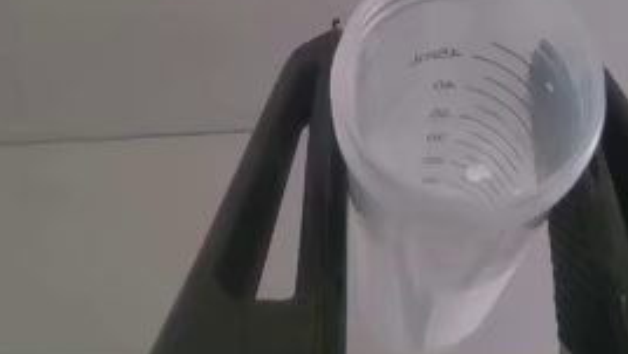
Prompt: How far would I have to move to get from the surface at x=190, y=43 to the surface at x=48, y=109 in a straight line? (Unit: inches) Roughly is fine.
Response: about 10 in

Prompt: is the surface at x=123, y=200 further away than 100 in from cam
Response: nope

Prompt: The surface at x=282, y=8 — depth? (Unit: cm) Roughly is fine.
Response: about 118 cm

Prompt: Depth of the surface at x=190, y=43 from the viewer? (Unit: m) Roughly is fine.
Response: about 1.21 m

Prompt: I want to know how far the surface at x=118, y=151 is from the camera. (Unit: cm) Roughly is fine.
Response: about 121 cm

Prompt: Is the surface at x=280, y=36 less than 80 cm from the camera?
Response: nope

